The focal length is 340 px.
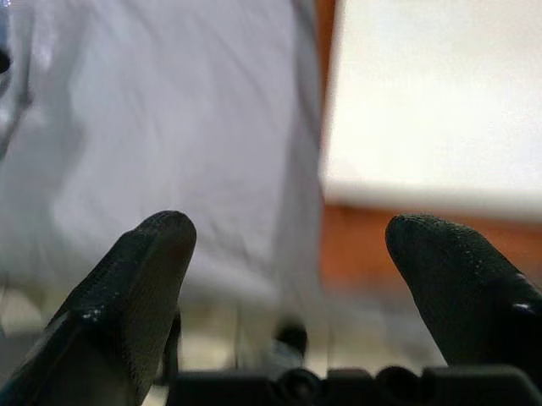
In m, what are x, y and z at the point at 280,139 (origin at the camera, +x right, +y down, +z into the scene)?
(0.009, -0.049, 0.286)

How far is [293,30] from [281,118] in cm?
9.4

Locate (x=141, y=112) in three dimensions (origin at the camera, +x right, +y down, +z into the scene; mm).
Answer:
(-116, -78, 309)

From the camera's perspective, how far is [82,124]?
310 millimetres

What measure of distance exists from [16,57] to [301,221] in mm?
292

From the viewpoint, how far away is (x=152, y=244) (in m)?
0.08

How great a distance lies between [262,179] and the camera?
28.0 centimetres

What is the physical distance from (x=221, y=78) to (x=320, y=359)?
22.47 inches

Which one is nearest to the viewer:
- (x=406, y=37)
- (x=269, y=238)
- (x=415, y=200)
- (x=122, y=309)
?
(x=122, y=309)

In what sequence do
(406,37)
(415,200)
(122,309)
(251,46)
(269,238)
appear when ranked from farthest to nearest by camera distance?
(251,46) > (269,238) > (406,37) > (415,200) > (122,309)

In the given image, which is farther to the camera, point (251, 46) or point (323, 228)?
point (251, 46)

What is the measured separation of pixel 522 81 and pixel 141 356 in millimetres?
192

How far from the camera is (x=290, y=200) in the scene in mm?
273

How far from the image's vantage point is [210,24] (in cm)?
33.1

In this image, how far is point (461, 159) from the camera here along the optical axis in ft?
0.51

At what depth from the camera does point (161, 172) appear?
292 mm

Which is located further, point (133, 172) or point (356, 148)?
point (133, 172)

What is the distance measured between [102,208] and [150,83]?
12.2cm

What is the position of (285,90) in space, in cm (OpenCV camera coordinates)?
(1.4, -9.4, 29.9)

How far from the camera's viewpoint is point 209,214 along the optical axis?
0.28 metres

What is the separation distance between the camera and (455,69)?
0.17 metres

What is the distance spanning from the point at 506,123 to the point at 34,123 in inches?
13.92

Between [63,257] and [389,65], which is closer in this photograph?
[389,65]
